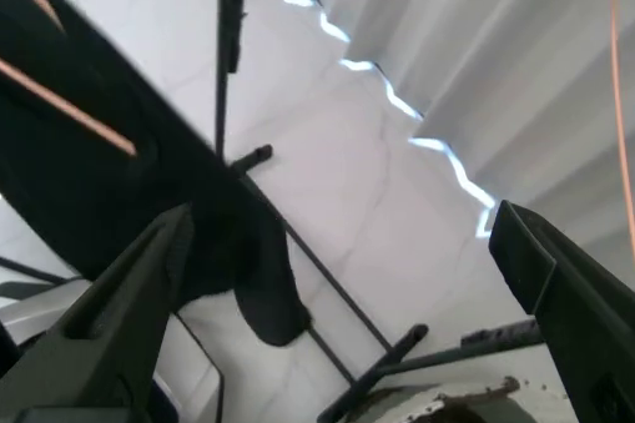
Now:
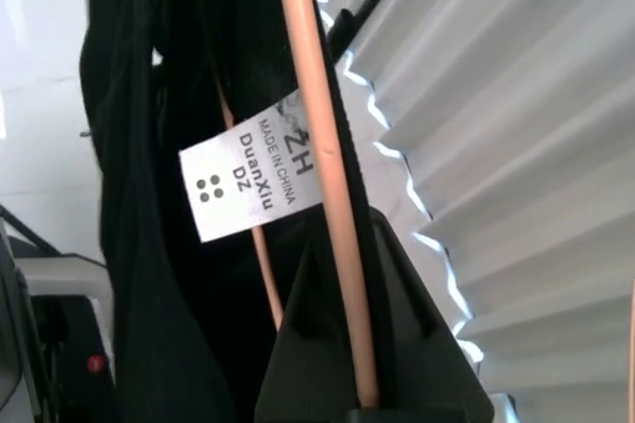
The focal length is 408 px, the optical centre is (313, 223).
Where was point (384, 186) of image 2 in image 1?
[366, 104]
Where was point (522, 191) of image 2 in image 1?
[504, 54]
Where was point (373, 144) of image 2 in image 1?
[340, 63]
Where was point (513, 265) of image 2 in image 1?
[518, 135]
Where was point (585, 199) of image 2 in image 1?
[573, 35]
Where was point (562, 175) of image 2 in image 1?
[540, 19]
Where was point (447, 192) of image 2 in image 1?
[428, 84]
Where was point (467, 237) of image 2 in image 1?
[464, 124]
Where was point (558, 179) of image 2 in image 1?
[537, 25]
